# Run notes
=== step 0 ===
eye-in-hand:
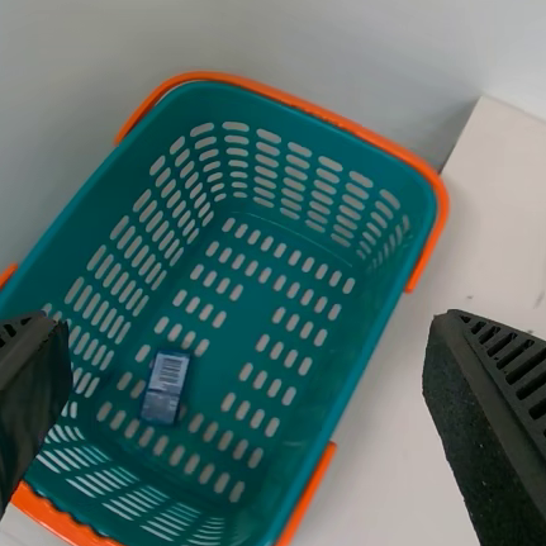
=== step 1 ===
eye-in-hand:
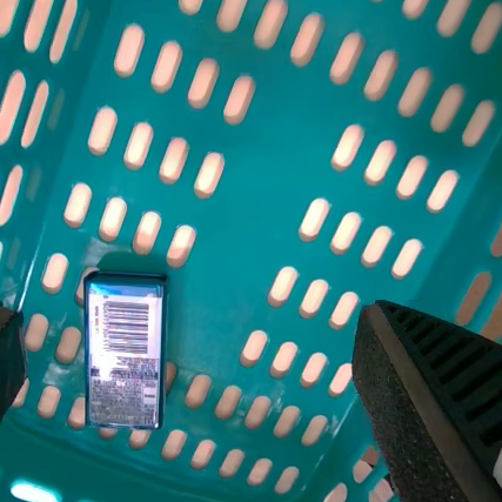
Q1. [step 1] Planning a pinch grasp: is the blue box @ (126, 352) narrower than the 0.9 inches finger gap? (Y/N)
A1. N.

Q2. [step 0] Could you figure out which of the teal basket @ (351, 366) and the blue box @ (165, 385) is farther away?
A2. The blue box.

